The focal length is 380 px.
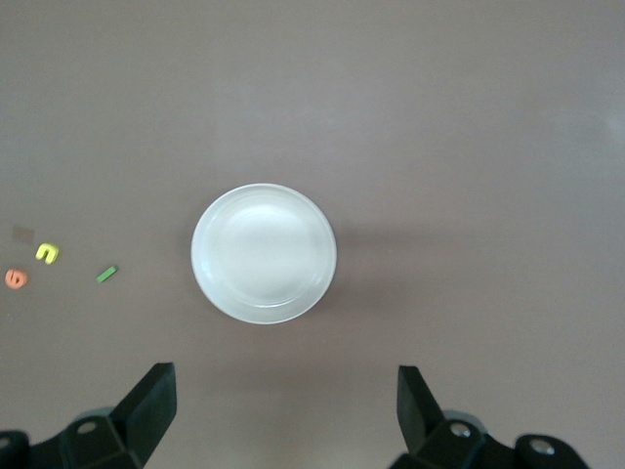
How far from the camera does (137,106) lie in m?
0.507

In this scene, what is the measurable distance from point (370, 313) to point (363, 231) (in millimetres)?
123

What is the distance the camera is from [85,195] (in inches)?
20.75

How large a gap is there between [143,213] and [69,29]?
0.833 feet

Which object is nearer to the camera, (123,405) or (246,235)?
(123,405)

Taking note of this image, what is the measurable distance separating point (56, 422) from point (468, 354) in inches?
25.42

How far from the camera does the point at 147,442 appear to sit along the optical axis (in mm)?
125

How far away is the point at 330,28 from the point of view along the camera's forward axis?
0.493 meters

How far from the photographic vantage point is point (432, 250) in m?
0.542

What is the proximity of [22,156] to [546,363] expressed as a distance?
813 millimetres

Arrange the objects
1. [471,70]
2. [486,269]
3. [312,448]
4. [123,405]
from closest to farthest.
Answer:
1. [123,405]
2. [471,70]
3. [486,269]
4. [312,448]

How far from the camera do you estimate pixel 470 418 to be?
58.7 centimetres

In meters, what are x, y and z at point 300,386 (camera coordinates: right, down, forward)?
(-0.023, 0.230, 0.576)

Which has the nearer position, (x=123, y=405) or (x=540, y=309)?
(x=123, y=405)

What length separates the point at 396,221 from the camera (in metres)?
0.536

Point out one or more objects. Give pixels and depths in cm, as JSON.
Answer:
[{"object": "beige plate", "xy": [264, 254], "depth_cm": 53.9}]

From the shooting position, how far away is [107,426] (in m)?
0.106

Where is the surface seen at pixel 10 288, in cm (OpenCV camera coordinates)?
(-44.7, 7.7, 54.9)
